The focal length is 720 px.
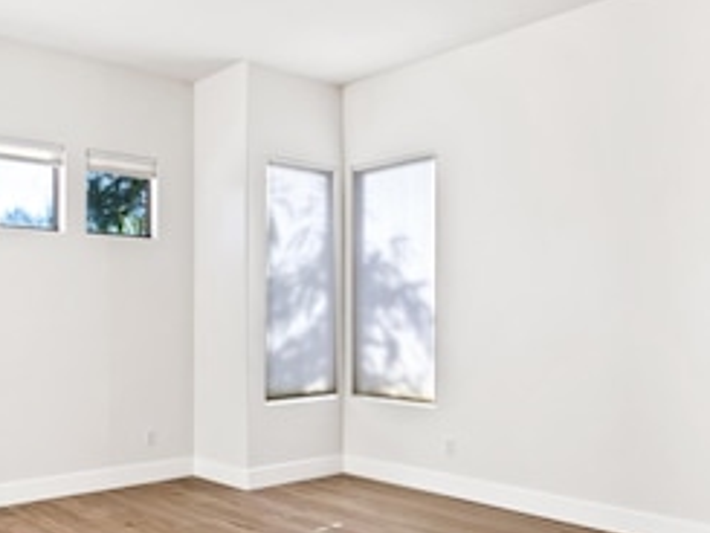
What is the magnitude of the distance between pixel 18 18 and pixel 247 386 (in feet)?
9.59

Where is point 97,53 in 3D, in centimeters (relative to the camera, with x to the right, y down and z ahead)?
(-184, -150, 495)

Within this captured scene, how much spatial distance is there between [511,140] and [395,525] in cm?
261

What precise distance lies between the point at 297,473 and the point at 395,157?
251 centimetres

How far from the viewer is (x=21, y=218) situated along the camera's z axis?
4544 mm

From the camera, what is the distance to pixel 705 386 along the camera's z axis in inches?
176

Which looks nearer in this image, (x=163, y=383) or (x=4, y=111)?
(x=4, y=111)

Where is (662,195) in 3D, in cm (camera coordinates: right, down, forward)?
(161, -36, 468)

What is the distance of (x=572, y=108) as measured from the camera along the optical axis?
16.5ft

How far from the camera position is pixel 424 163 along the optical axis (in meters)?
5.68

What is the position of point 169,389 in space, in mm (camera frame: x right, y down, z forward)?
(-1456, 959, 5375)

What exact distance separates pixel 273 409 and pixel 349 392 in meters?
0.77

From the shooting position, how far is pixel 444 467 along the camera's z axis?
5363 mm

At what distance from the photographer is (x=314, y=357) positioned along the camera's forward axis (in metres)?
5.80

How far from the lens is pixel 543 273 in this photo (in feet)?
16.7

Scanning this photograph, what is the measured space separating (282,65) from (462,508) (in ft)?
11.1

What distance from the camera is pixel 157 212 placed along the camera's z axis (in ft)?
17.7

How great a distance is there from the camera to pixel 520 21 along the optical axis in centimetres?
513

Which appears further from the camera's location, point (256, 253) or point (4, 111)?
point (256, 253)

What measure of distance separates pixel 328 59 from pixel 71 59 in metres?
1.86
